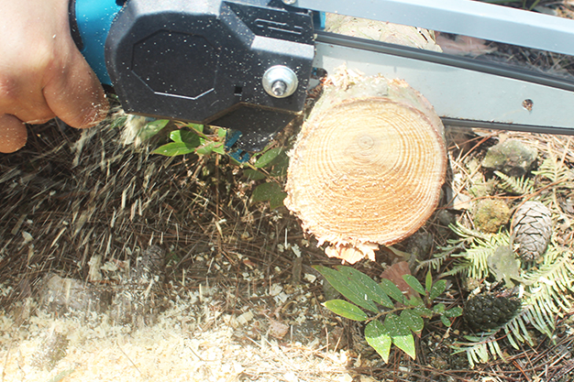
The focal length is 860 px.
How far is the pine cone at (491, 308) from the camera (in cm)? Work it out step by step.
Endpoints: (462, 313), (520, 306)
True size ~ 3.5 cm
Size in pixels = sqrt((520 - 462)**2 + (313 - 306)**2) = 58 px
Depth = focal length * true size / size in pixels = 860 * 3.5 / 58 = 51.9 cm
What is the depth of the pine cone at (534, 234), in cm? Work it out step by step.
Endpoints: (531, 200), (531, 262)
True size ~ 3.9 cm
Size in pixels = 262 - 200 = 62 px
Depth = focal length * true size / size in pixels = 860 * 3.9 / 62 = 54.1 cm
